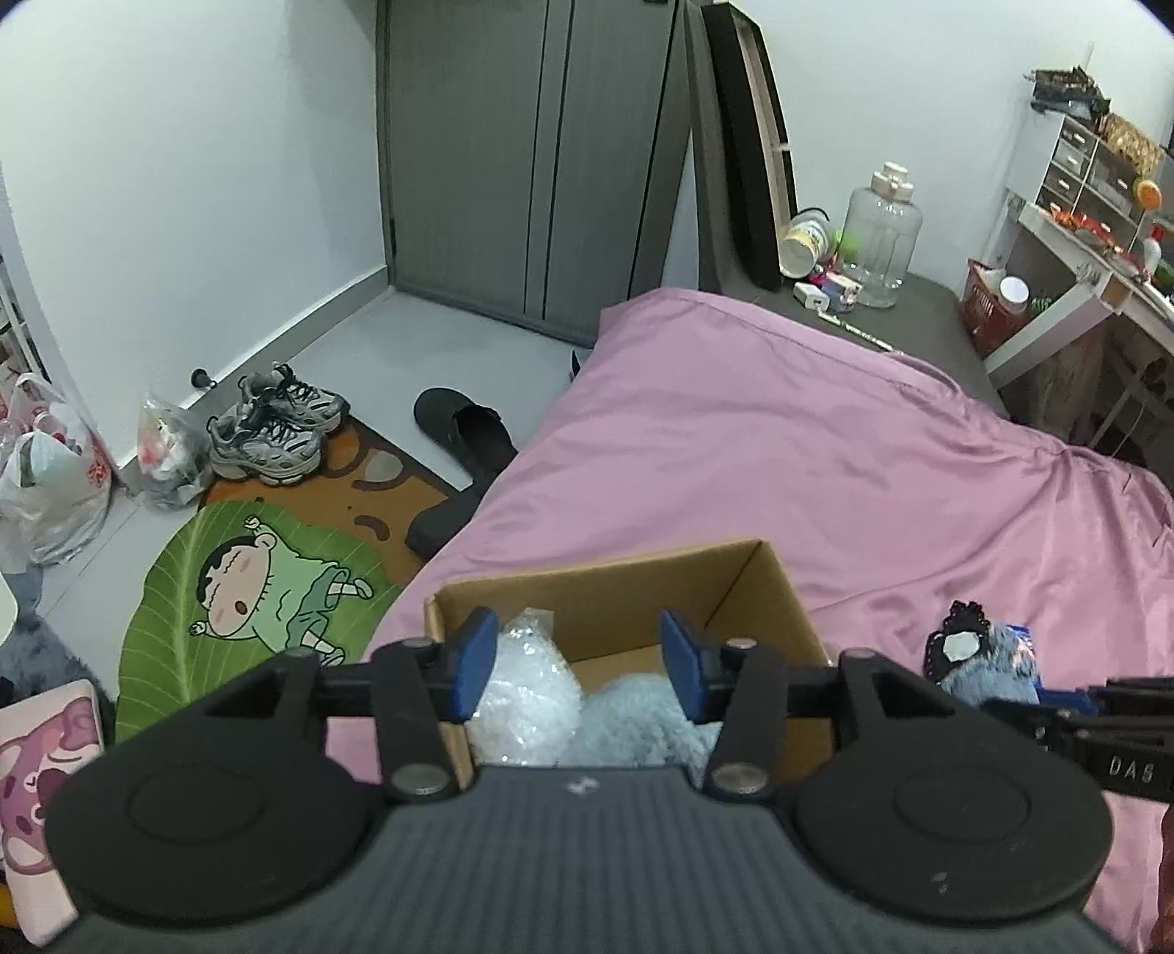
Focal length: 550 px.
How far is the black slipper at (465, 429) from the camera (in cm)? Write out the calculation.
Actual size ≈ 11.7 cm
Edge pixels: (445, 449), (488, 408)
Size in the image = sqrt((488 - 445)^2 + (449 - 408)^2) = 59 px
Distance = focal length * actual size / size in the image = 550 * 11.7 / 59 = 109.1 cm
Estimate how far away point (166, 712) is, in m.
0.62
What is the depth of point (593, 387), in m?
0.47
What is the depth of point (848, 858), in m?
0.04
